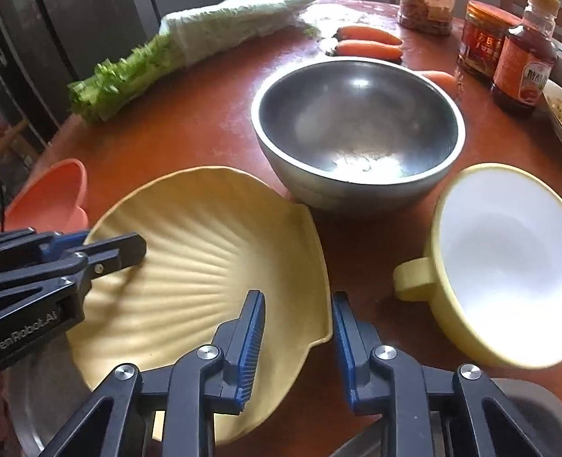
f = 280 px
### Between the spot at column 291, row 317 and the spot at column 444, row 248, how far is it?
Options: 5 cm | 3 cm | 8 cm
8 cm

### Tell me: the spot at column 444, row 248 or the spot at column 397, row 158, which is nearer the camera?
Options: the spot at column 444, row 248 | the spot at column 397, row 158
the spot at column 444, row 248

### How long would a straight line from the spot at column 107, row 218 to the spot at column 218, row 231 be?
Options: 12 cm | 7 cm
7 cm

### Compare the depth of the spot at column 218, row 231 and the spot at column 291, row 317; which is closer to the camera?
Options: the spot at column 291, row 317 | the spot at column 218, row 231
the spot at column 291, row 317

